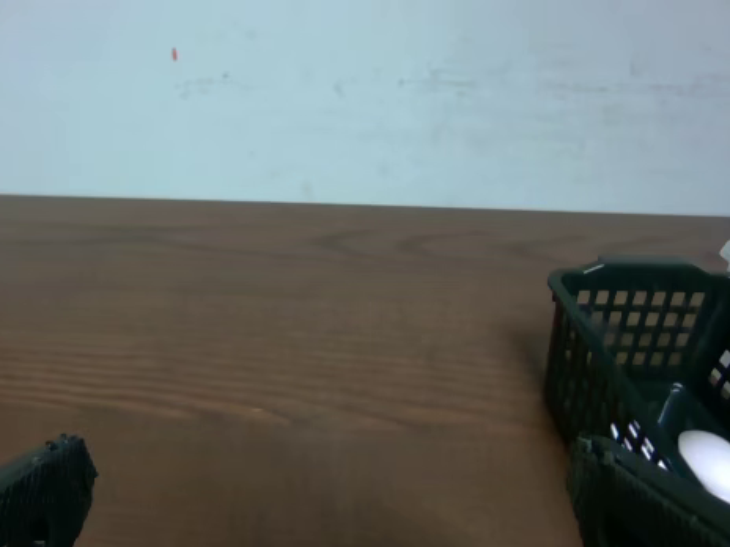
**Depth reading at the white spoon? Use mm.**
271

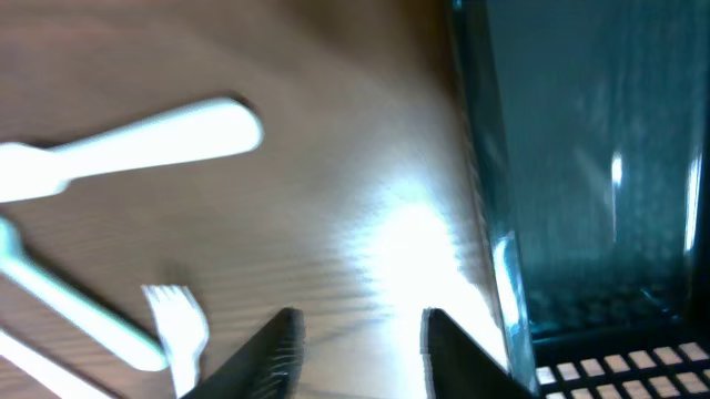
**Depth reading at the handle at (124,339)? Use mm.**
220

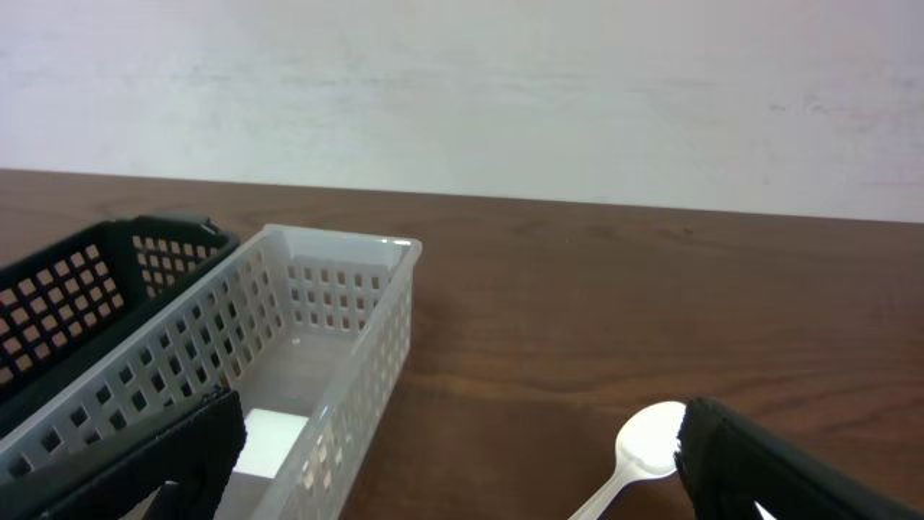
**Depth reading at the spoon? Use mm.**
284

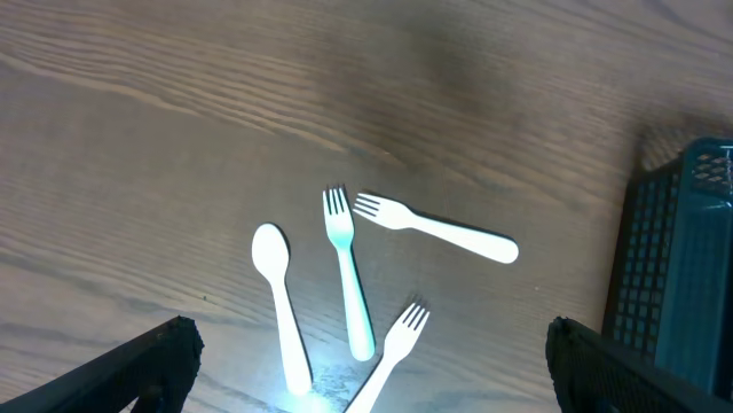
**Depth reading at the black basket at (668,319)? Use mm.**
266

